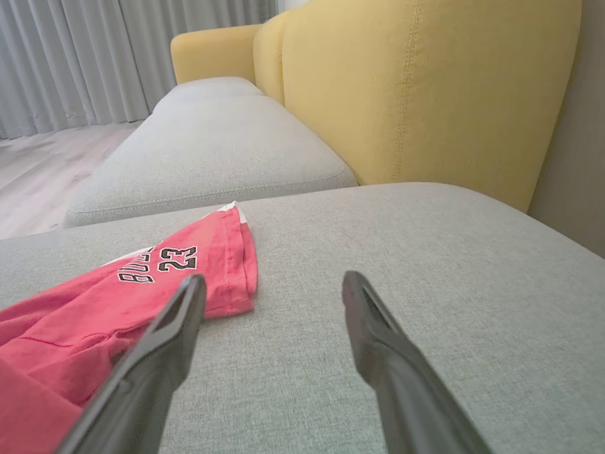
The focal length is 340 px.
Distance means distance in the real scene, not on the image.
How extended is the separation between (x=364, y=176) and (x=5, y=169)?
257.2cm

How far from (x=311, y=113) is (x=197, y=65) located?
1881mm

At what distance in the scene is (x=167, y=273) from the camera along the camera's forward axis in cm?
25.1

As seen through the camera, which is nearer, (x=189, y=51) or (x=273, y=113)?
(x=273, y=113)

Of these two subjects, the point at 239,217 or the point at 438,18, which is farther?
the point at 438,18

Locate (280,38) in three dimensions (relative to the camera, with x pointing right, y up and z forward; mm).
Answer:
(-99, 811, 1539)

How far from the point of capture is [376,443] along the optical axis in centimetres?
16.6

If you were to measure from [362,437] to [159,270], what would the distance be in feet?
0.593

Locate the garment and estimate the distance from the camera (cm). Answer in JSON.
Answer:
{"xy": [101, 298], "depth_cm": 21.7}

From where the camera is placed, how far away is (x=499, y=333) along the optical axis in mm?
227

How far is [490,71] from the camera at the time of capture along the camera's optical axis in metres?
0.543

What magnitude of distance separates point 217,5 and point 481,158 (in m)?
3.352

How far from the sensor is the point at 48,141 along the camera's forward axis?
2813 millimetres

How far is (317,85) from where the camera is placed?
95.6cm

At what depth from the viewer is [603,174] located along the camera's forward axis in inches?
22.09

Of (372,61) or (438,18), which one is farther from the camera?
(372,61)

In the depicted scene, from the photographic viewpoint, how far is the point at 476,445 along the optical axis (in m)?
0.056

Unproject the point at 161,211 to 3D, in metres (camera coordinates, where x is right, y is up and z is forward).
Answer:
(-0.246, 0.027, 0.580)
